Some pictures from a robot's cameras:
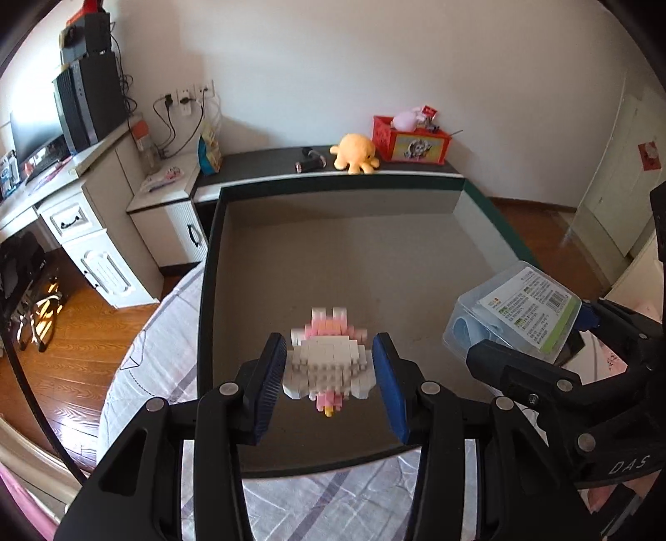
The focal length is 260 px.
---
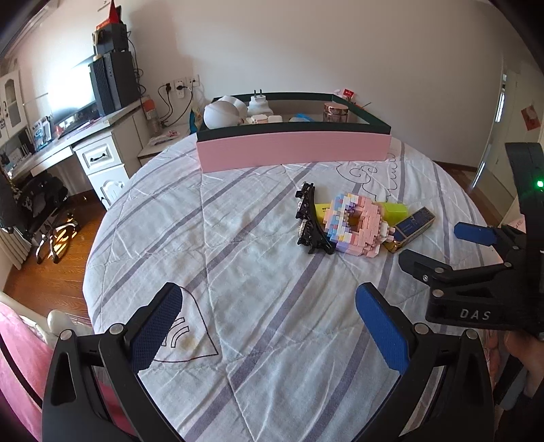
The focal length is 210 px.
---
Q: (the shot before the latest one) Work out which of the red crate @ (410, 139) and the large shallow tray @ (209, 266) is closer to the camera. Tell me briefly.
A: Should be the large shallow tray.
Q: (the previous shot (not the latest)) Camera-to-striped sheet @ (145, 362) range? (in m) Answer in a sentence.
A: The camera is 0.167 metres from the striped sheet @ (145, 362).
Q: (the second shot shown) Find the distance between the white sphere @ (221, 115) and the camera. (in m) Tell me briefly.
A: Roughly 0.231 metres from the viewpoint.
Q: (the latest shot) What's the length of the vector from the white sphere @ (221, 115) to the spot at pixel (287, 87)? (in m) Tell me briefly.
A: Straight line: 1.272 metres.
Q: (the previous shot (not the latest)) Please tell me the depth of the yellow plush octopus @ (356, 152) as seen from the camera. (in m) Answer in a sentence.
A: Its depth is about 0.920 metres.
